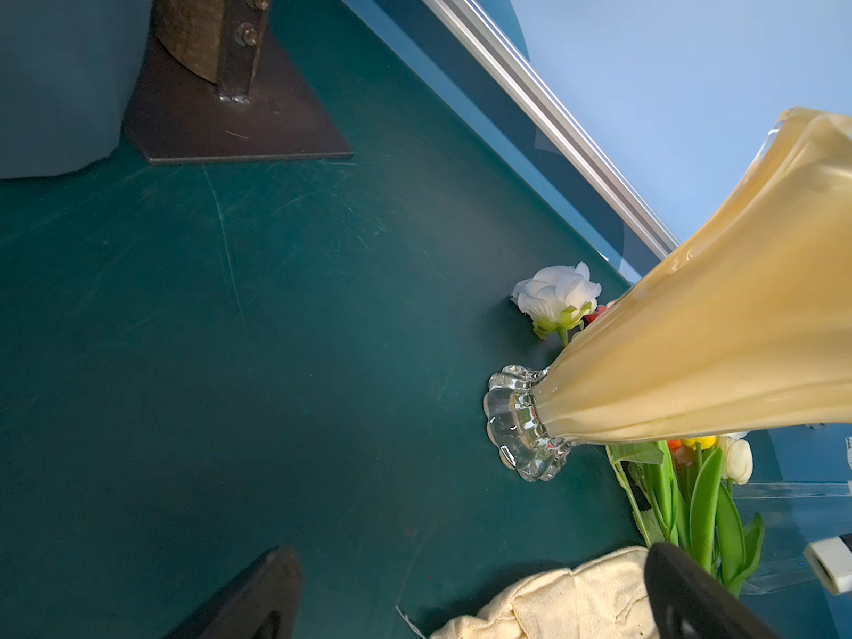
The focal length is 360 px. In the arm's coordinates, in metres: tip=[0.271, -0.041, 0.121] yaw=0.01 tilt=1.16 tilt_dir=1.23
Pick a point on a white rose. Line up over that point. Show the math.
White rose: pixel (558, 296)
Spot straight below the gripper: (334, 563)
Error right in the picture ≈ 0.134 m
Error up in the picture ≈ 0.184 m
Picture right, in the arm's axes = (cos(yaw), sin(yaw)) = (cos(0.01), sin(0.01)) = (1.000, 0.010)
Picture up, in the arm's axes = (-sin(yaw), cos(yaw)) = (-0.010, 1.000)
Move = error right * picture right + error up * picture up = 0.134 * (1.000, 0.010) + 0.184 * (-0.010, 1.000) = (0.132, 0.185) m
Goal = tip + move = (0.271, -0.041) + (0.132, 0.185) = (0.403, 0.144) m
Distance to move = sqrt(0.132^2 + 0.185^2) = 0.227 m
Lined up before moving (within 0.02 m)? 0.227 >= 0.02, so no
